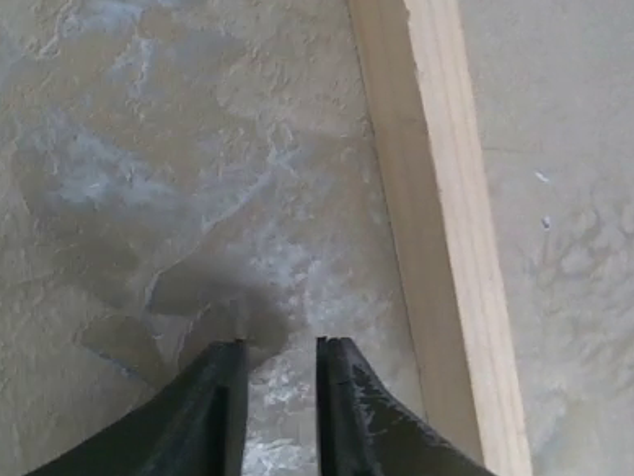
[request] What's the range from the camera to the point at [289, 110]?
[reply] 0.155 m
[request] From where this photo was taken, how far away is the point at [147, 137]?
[reply] 0.140 m
[request] How far does the point at [488, 396] lie from the point of view of this shot?
[reply] 0.170 m
[request] quick q: the point at [528, 175] farther from cam than the point at [457, 219]?
[reply] yes
[request] Depth to the point at [512, 33], please.
[reply] 0.185 m
[request] how far is it the point at [512, 33] to the point at [488, 396]
[reply] 0.095 m
[request] For this image, determine the depth of the point at [414, 361].
[reply] 0.178 m
